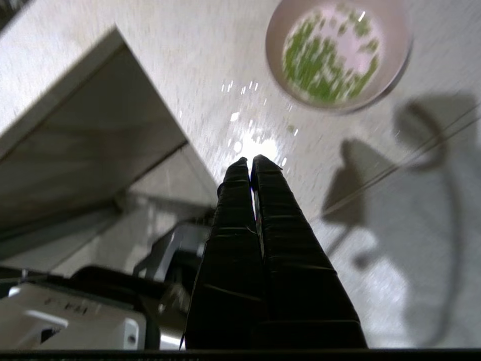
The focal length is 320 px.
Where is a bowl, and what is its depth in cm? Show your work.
Pixel: (339, 40)
Edge pixels: (267, 56), (407, 56)
Size in the image = 407 - 267 = 140 px
Actual size ≈ 13.0 cm
Distance = focal length · actual size / size in the image = 320 · 13.0 / 140 = 29.7 cm
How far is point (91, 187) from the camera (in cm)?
94.0
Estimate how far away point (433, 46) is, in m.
0.294
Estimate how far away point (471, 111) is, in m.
0.289
